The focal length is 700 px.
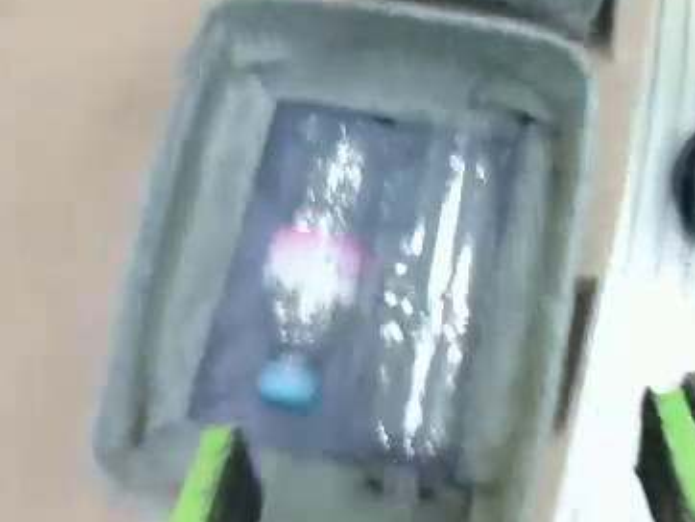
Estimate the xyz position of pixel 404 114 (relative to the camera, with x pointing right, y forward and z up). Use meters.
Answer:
(0.035, 0.437, 0.094)

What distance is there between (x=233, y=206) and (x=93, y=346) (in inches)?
4.97

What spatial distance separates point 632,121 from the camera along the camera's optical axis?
0.461 m

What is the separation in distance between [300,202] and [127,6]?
19.6 cm

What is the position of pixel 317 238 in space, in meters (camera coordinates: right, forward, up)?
(-0.019, 0.431, 0.014)

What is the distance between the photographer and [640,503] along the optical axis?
1.799ft

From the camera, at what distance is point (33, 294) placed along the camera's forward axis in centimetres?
42.4

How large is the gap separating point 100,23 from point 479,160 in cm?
28.3

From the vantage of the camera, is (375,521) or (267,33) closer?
(375,521)

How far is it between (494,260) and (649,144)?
28.4 centimetres

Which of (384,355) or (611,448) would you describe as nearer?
(384,355)

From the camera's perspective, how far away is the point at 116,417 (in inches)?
13.52

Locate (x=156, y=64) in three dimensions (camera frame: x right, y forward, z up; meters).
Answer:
(-0.133, 0.455, 0.134)

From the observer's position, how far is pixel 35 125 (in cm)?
44.5

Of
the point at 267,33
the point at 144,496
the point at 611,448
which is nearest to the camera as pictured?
the point at 144,496

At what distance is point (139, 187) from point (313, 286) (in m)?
0.133

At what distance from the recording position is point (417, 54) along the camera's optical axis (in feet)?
1.298

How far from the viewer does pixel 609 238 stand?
0.443 meters

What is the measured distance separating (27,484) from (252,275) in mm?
202

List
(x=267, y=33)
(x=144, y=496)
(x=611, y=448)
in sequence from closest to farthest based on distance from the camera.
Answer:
(x=144, y=496)
(x=267, y=33)
(x=611, y=448)

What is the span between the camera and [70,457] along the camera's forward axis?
1.334 ft

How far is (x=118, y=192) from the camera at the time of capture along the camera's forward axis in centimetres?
43.9
